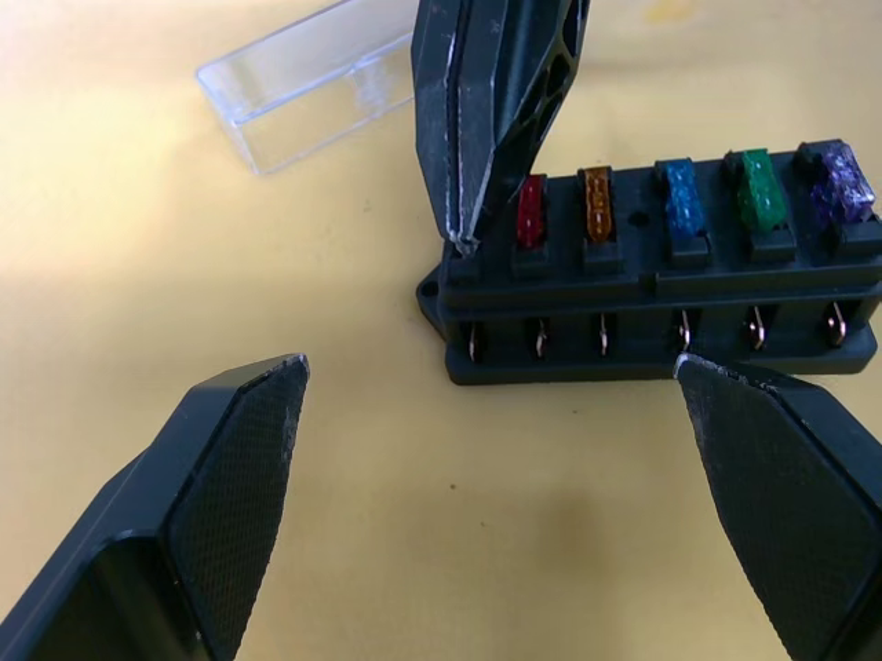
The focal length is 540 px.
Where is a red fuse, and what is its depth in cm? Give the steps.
Pixel: (598, 205)
Edges: (596, 168), (601, 241)
Span in the image = sqrt((601 - 596)**2 + (241 - 168)**2) = 73 px
Real span ~ 1.6 cm
Depth = focal length * real span / span in the image = 540 * 1.6 / 73 = 11.8 cm
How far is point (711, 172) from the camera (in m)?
0.124
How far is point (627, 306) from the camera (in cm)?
11.8
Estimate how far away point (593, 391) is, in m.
0.132
